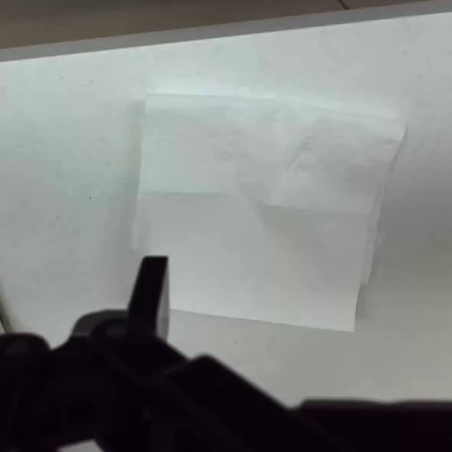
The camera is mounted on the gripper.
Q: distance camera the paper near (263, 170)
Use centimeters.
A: 49.1 cm
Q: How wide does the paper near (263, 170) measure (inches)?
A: 8.6 in
